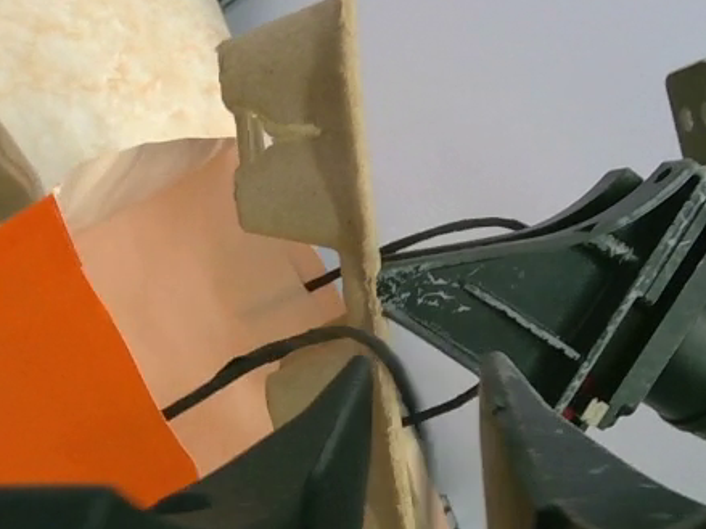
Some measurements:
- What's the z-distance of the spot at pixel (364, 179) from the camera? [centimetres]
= 20.7
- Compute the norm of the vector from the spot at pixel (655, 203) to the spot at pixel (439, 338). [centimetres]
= 8.7
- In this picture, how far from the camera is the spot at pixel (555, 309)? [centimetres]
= 23.9
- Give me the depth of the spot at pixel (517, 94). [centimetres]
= 79.7
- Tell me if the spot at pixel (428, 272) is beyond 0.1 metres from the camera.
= yes
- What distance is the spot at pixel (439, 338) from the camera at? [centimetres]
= 24.3
